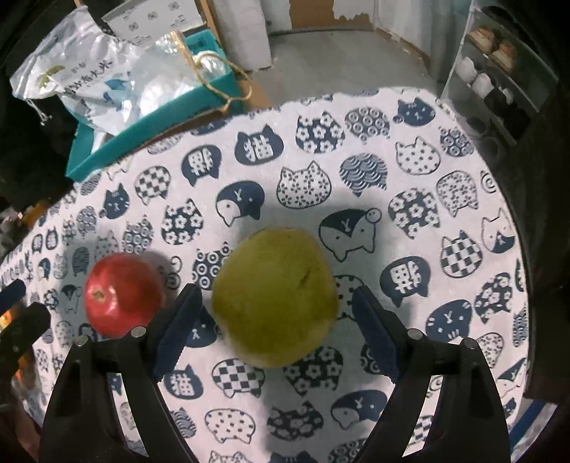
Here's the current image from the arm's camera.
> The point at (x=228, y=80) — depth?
260 mm, roughly.
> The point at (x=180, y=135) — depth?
179 mm, roughly.
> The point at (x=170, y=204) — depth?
177 mm, roughly.
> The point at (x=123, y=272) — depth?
116 mm, roughly.
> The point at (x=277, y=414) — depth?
118 mm, roughly.
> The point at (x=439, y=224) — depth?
131 mm, roughly.
